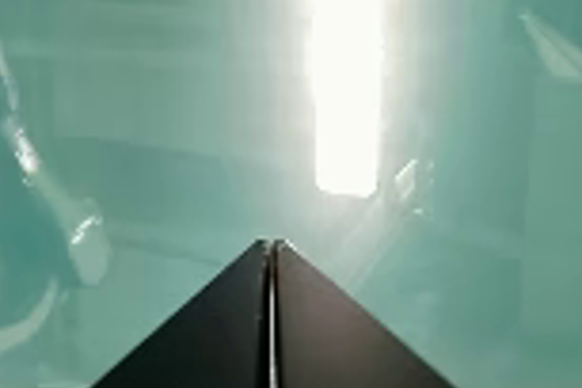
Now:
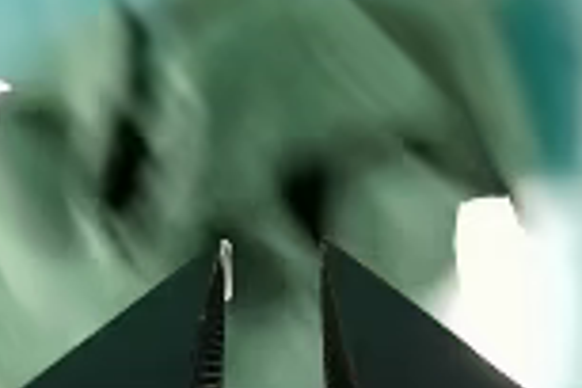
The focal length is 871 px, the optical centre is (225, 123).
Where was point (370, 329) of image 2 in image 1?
on the gripper
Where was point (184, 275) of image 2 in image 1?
on the gripper
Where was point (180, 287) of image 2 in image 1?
on the gripper
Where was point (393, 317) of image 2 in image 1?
on the gripper
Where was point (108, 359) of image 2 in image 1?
on the gripper
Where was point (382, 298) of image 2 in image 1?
on the gripper
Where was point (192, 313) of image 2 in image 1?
on the gripper
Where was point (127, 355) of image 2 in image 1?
on the gripper
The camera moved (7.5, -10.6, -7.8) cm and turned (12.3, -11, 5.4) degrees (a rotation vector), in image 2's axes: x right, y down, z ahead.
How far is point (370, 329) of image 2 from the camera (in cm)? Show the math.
Same point in image 1: it moves with the camera, so can't triangulate
Depth by eye ≈ 12.5 cm
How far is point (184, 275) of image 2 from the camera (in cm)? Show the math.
Same point in image 1: it moves with the camera, so can't triangulate
Depth by eye ≈ 14.8 cm
